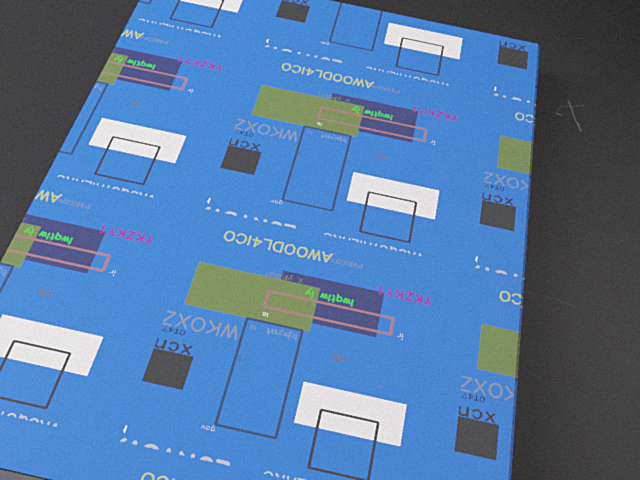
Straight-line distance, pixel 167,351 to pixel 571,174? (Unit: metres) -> 0.181 m
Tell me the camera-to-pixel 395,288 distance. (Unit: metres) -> 0.337 m
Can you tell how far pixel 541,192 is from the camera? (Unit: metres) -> 0.396 m
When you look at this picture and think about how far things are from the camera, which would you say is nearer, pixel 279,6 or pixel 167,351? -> pixel 167,351
